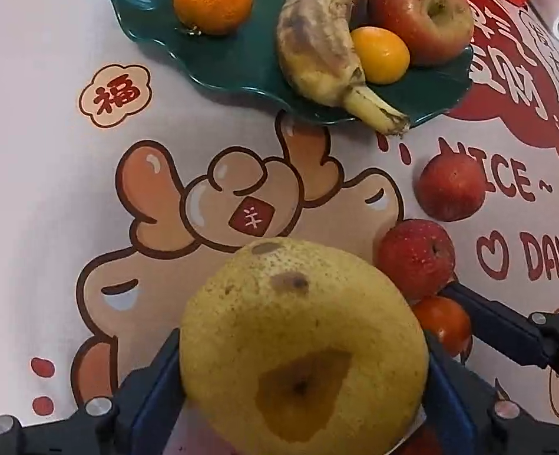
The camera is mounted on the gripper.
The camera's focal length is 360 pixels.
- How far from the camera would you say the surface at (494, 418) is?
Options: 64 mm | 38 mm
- 64 mm
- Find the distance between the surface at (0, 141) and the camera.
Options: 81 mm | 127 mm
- 127 mm
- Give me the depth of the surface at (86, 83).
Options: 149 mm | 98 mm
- 149 mm
